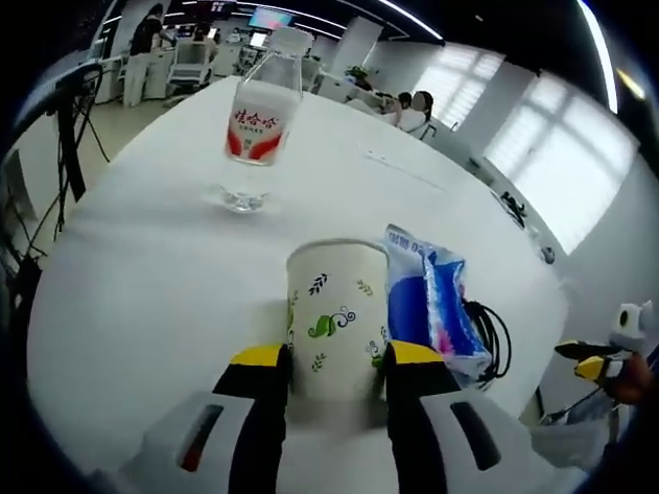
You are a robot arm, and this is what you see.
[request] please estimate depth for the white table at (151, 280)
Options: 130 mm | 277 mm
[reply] 130 mm
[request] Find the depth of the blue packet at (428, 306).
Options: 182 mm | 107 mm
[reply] 182 mm
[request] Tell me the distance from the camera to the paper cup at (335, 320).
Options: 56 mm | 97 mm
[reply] 97 mm
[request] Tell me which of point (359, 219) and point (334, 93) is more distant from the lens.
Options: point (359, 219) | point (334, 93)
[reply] point (334, 93)
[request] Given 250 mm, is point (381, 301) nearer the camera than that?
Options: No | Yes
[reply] Yes
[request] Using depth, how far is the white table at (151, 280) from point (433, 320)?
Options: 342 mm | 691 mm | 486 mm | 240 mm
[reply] 240 mm
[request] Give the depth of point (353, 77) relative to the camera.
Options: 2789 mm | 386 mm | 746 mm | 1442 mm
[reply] 2789 mm
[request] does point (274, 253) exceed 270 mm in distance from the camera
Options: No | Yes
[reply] No
